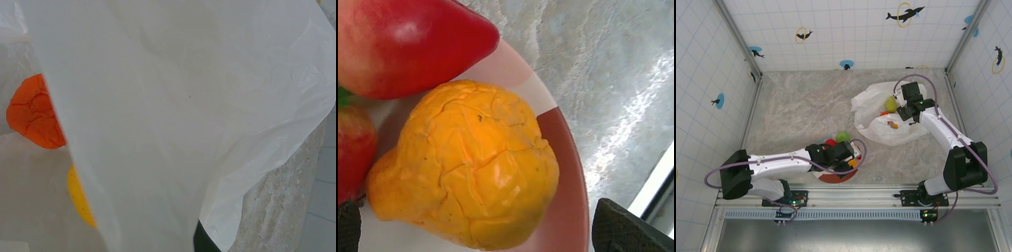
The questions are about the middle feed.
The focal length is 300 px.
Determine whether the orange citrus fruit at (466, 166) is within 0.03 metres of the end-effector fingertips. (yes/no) yes
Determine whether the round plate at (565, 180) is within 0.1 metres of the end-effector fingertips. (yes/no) yes
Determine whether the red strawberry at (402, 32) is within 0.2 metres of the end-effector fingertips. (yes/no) yes
